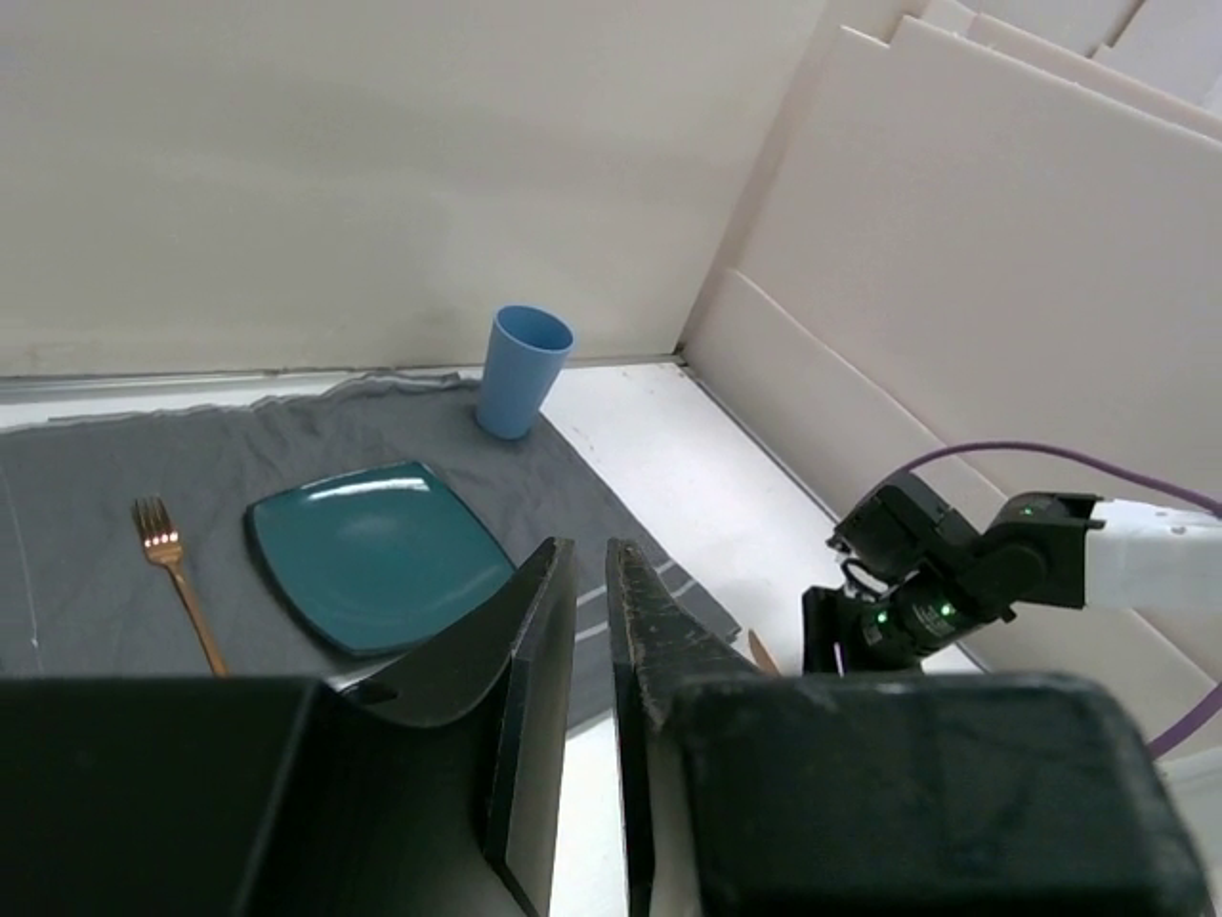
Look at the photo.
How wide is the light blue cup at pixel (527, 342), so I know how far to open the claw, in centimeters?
Best guess: 7.0 centimeters.
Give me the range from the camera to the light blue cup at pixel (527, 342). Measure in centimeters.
I'd say 80.5 centimeters.
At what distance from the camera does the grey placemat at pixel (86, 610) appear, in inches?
Around 19.4 inches.
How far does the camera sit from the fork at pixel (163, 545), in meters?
0.549 meters, roughly.
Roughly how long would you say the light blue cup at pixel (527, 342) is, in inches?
About 5.5 inches, I think.
